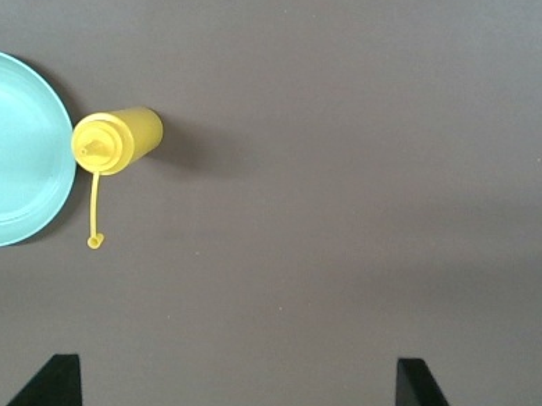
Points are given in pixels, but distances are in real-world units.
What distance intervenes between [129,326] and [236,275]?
5.14 inches

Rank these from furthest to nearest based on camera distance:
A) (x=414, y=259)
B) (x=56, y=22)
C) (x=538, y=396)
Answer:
(x=538, y=396) → (x=414, y=259) → (x=56, y=22)

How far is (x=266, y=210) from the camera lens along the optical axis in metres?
0.56

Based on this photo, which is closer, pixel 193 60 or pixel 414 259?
pixel 193 60

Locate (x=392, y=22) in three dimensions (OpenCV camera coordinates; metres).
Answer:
(0.120, -0.178, 0.519)

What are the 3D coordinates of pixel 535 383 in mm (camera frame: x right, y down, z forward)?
(300, 204, 614)

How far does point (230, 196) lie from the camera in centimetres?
55.9

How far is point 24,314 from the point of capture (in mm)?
591

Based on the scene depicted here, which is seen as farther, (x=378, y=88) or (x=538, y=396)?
(x=538, y=396)

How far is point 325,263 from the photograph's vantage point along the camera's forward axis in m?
0.58

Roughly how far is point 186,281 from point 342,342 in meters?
0.18

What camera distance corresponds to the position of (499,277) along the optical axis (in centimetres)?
58.3

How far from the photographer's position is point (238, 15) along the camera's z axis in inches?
20.32

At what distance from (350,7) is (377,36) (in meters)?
0.04

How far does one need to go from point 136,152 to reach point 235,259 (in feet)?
0.61

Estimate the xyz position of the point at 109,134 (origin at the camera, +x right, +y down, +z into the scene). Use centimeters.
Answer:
(-12.0, -5.1, 39.9)

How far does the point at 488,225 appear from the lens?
0.57 m

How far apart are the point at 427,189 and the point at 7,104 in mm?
434

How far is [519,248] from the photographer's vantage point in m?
0.57

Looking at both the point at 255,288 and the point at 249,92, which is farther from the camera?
the point at 255,288

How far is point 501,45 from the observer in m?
0.53

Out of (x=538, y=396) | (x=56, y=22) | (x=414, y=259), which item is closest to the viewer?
(x=56, y=22)

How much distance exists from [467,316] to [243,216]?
27.0 cm
